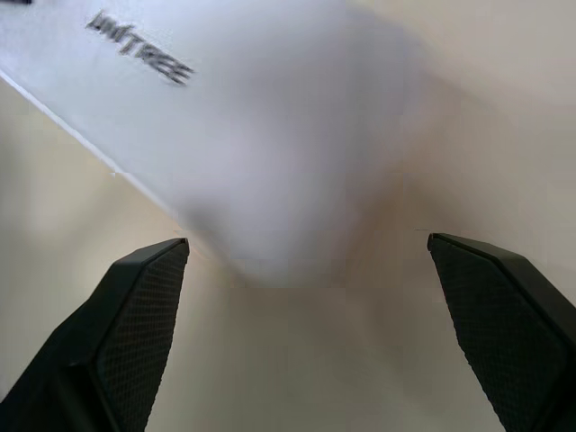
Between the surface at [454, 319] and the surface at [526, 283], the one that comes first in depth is the surface at [526, 283].
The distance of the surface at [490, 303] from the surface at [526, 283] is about 0.9 centimetres.
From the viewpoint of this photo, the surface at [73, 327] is 6.0 centimetres away.
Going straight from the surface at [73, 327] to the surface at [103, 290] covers 0.9 centimetres.
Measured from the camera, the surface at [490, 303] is 7.2 centimetres away.
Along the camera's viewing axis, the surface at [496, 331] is 7.1 centimetres out.
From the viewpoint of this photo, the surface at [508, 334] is 6.7 centimetres away.
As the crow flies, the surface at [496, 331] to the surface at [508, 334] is 0.4 centimetres.
